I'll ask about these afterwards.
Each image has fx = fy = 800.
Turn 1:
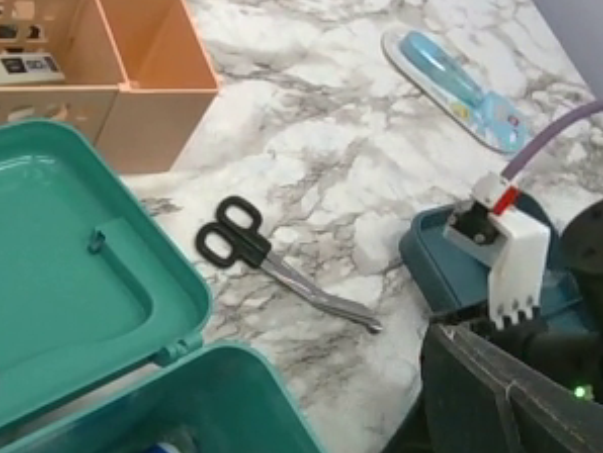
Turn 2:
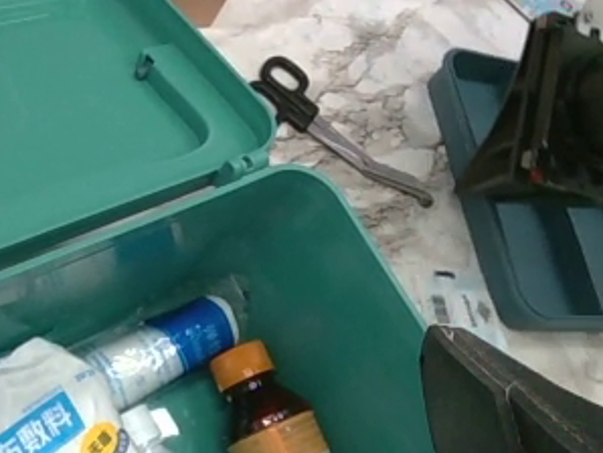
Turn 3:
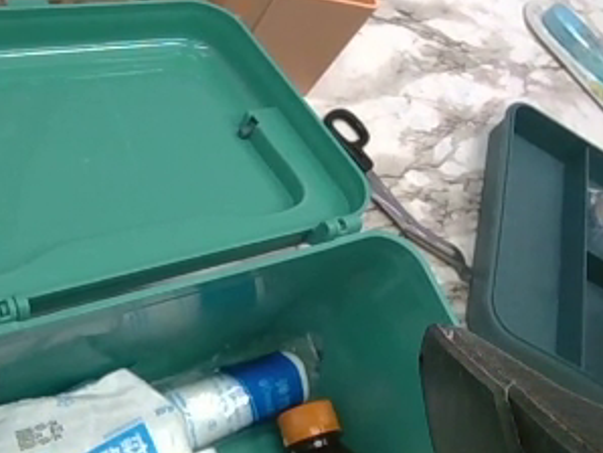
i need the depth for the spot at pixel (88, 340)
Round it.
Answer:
approximately 11 inches
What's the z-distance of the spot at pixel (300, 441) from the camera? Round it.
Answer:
approximately 15 inches
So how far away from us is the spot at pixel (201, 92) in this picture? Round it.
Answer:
approximately 16 inches
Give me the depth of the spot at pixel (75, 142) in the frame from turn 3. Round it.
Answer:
approximately 13 inches
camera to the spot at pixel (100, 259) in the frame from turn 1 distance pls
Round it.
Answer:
approximately 16 inches
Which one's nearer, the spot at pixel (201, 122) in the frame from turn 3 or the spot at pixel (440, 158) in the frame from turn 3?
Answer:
the spot at pixel (201, 122) in the frame from turn 3
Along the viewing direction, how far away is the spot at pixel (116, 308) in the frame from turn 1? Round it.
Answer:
approximately 15 inches
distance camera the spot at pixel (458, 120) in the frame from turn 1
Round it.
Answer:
approximately 30 inches
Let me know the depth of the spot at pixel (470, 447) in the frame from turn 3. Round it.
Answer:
approximately 5 inches
